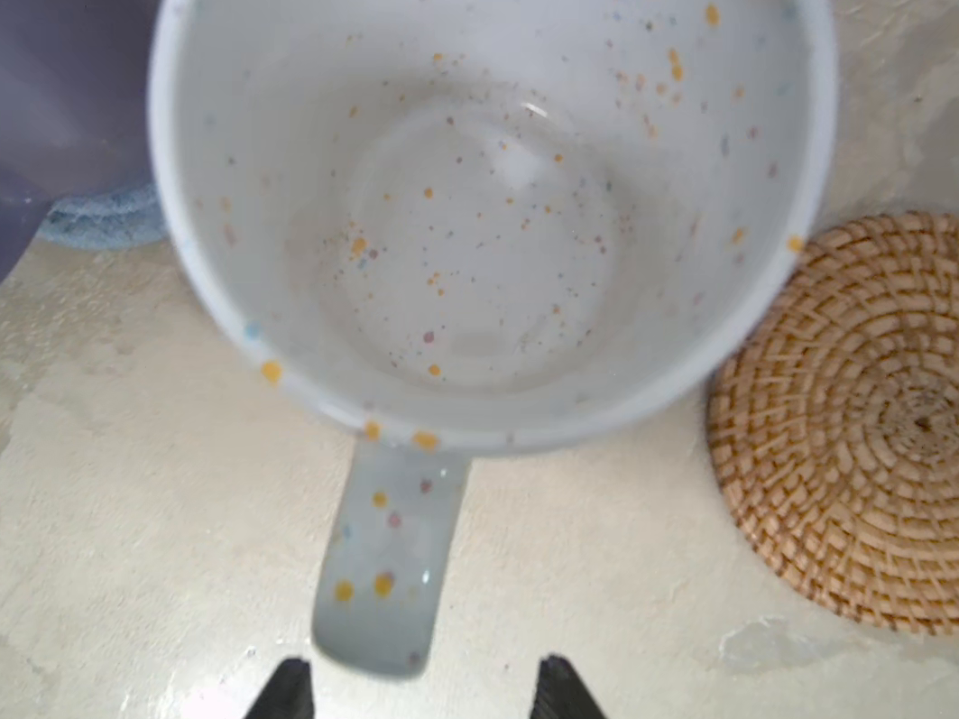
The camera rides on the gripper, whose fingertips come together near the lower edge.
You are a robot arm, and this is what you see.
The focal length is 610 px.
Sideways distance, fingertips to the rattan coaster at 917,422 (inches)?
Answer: right: 5.4
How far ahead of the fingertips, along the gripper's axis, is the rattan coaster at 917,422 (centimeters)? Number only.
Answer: 7.9
